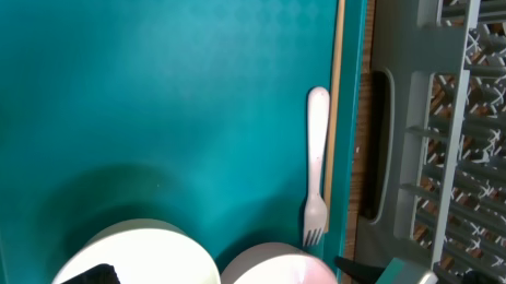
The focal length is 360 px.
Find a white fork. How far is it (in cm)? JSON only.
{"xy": [318, 96], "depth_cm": 31.9}
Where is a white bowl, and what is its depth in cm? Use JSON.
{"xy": [163, 264], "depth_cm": 30.2}
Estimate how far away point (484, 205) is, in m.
0.432
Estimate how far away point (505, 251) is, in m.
0.422
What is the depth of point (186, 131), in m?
0.288
